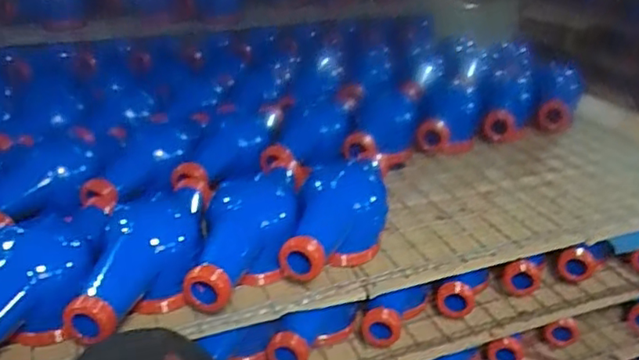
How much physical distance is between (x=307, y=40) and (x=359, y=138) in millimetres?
481

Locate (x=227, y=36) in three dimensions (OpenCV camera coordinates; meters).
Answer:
(-0.179, -0.279, 1.175)

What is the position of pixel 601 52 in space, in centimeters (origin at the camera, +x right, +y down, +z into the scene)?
(68.2, -30.8, 146.7)

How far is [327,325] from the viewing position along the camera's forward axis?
651 mm

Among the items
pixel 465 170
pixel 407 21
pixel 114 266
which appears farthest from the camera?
pixel 407 21

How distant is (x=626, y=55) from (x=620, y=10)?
0.108 m

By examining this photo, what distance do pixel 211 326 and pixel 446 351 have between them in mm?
270

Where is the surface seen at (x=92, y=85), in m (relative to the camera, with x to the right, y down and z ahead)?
(-0.357, -0.149, 0.954)

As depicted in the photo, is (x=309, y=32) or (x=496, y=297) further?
(x=309, y=32)

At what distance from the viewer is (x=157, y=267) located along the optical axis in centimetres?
53.8

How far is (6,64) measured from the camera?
1.045 m

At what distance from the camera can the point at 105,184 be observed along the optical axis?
643 millimetres

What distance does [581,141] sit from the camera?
2.961 feet

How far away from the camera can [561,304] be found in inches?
28.33

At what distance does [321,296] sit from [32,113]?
50.7cm

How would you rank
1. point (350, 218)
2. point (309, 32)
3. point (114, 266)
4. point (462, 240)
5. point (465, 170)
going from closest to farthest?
1. point (114, 266)
2. point (350, 218)
3. point (462, 240)
4. point (465, 170)
5. point (309, 32)

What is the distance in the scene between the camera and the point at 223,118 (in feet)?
2.433

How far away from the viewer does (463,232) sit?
671 millimetres

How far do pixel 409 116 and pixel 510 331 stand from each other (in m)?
0.293

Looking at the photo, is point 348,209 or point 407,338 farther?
point 407,338

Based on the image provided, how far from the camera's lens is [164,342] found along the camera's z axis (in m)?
0.434

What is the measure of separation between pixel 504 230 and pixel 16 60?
2.802 feet

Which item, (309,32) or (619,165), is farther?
(309,32)
